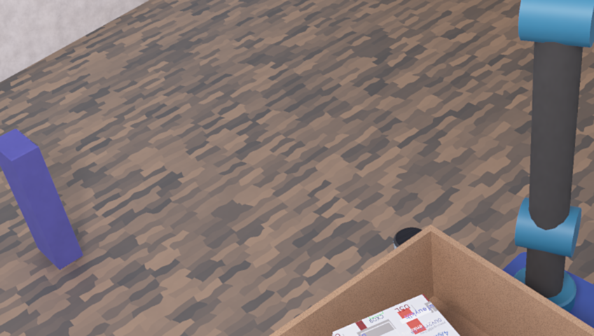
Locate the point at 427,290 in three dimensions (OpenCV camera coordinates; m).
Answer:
(0.245, 0.230, 1.493)

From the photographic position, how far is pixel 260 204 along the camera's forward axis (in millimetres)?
2981

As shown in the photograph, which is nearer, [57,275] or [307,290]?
[307,290]

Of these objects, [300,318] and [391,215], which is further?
[391,215]

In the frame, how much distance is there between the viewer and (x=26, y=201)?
8.749 ft

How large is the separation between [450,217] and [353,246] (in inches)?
14.16

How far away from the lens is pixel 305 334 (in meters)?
1.311

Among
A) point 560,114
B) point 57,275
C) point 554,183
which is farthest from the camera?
point 57,275

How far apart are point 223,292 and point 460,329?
1.324 m

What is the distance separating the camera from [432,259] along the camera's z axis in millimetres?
1454

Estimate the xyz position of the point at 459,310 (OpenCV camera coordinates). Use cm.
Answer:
(29.8, 26.2, 146.4)

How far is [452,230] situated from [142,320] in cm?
108.2

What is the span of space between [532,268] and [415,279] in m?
0.206

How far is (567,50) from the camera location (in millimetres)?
1095

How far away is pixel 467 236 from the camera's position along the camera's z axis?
269.8 cm

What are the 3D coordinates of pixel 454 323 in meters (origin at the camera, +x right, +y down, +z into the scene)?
(0.288, 0.283, 1.455)

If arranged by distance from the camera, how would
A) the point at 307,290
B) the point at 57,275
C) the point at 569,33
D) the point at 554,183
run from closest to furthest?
the point at 569,33, the point at 554,183, the point at 307,290, the point at 57,275

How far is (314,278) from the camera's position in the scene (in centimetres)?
263.6

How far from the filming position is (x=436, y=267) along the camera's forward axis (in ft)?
4.778

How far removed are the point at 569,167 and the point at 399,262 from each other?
331mm

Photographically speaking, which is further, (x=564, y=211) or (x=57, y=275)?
(x=57, y=275)

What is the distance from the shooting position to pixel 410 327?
4.070 ft

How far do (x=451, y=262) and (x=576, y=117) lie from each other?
35.6 cm
